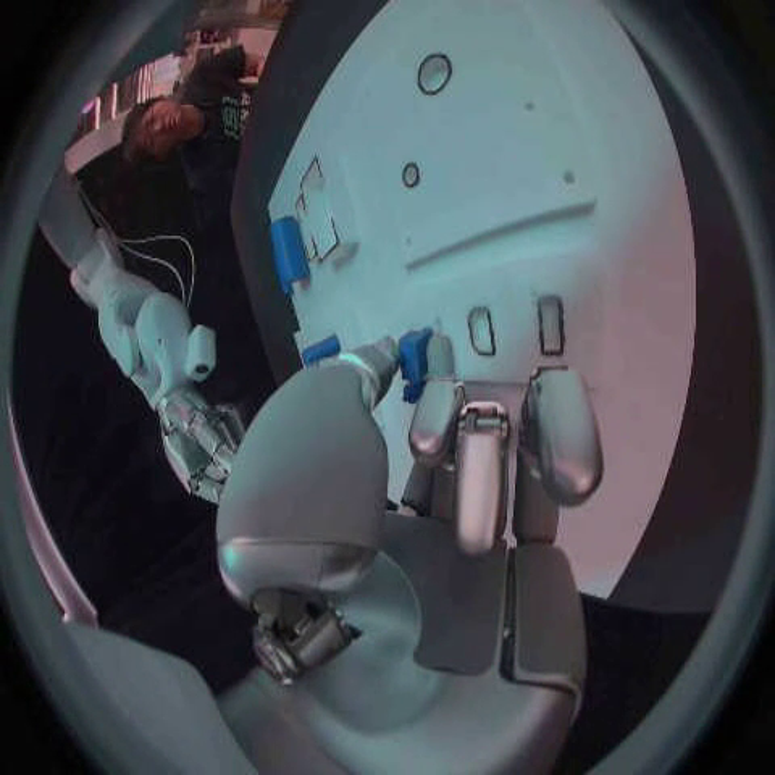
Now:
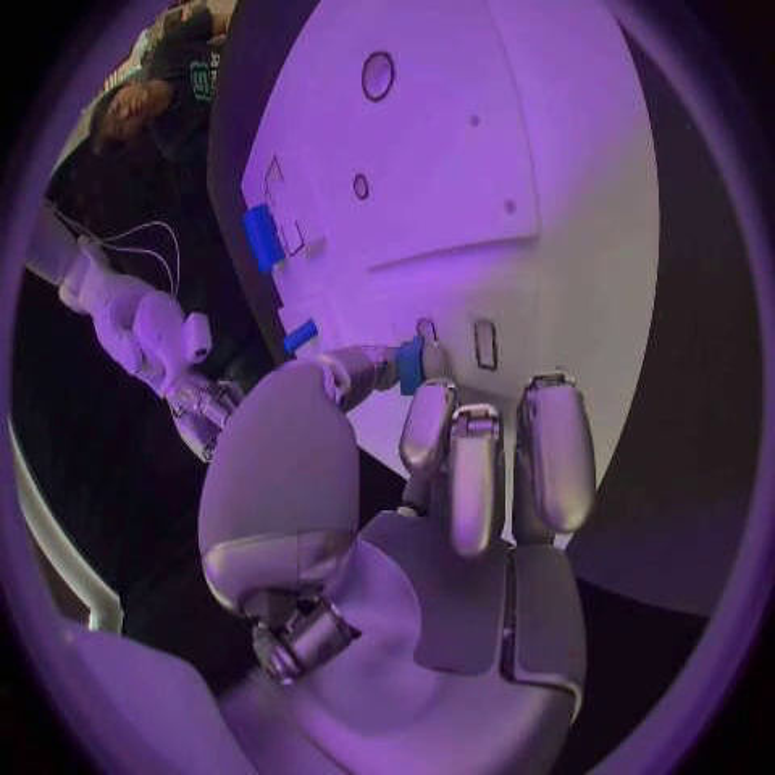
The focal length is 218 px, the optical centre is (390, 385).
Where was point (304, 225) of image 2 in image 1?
[341, 224]
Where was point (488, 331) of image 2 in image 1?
[550, 312]
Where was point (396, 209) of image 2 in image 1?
[449, 191]
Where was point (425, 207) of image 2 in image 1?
[482, 186]
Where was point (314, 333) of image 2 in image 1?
[337, 349]
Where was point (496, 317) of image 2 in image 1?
[559, 294]
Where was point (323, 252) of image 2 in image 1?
[354, 259]
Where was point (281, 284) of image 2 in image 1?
[300, 304]
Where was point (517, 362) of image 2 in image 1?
[582, 343]
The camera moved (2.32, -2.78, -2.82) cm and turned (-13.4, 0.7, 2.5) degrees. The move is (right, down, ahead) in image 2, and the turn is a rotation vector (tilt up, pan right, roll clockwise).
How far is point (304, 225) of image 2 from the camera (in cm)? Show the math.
In image 1: (341, 224)
Lens distortion: too large to triangulate
Depth ≈ 15.0 cm
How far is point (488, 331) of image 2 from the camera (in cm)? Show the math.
In image 1: (550, 312)
Lens distortion: too large to triangulate
Depth ≈ 10.5 cm
